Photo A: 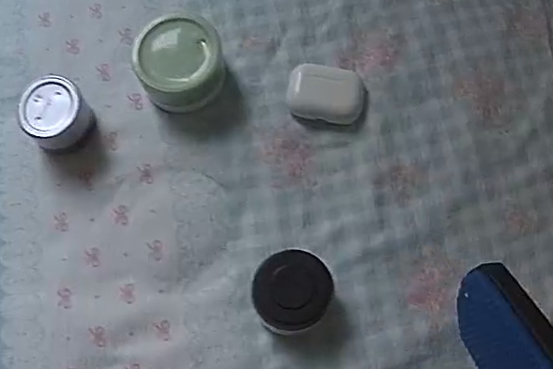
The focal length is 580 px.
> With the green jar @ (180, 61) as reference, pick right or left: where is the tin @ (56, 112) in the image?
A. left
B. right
A. left
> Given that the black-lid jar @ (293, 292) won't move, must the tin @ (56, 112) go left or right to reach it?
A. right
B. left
A. right
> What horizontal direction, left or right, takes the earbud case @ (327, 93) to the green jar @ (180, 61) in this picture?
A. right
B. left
B. left
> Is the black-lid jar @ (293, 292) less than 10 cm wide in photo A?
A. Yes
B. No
A. Yes
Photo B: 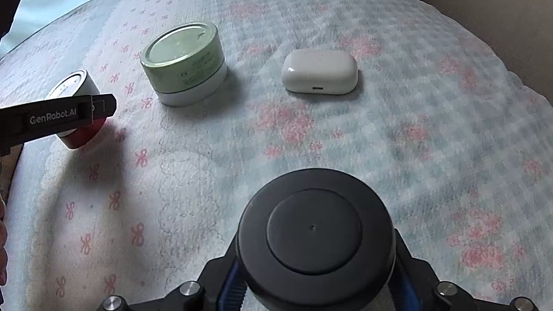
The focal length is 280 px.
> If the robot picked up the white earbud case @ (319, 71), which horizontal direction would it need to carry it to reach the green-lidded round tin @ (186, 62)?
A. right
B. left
B. left
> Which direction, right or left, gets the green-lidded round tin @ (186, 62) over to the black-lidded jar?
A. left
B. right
B. right
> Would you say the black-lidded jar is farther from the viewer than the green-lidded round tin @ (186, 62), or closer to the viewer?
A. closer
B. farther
A. closer
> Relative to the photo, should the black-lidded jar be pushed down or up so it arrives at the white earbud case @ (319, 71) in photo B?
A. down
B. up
B. up
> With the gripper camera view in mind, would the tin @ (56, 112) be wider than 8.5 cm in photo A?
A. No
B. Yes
A. No
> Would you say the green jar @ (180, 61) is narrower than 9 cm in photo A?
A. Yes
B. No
A. Yes
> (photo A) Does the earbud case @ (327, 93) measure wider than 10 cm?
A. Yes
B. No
B. No
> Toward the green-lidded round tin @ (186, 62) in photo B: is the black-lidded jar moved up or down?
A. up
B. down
A. up
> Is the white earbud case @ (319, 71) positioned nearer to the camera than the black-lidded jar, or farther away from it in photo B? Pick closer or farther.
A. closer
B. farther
B. farther
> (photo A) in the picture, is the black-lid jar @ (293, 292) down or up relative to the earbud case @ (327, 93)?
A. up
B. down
B. down
